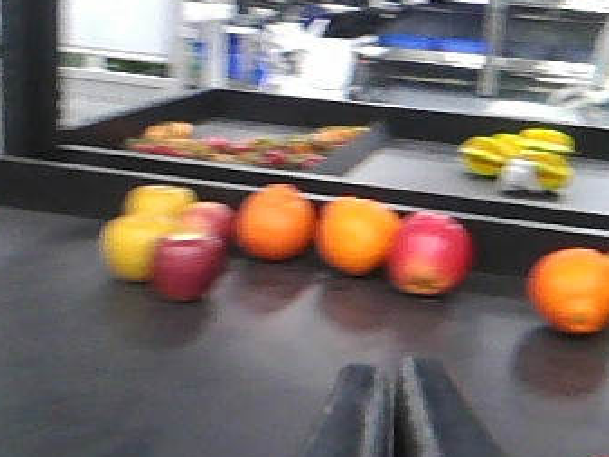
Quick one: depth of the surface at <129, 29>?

Maybe 1965 mm.

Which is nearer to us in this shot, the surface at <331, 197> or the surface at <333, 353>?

It's the surface at <333, 353>.

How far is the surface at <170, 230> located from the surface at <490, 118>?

It's about 1008 mm.

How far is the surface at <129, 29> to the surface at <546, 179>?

Close to 975 mm.

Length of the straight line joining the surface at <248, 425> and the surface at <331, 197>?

Straight line: 483 mm.

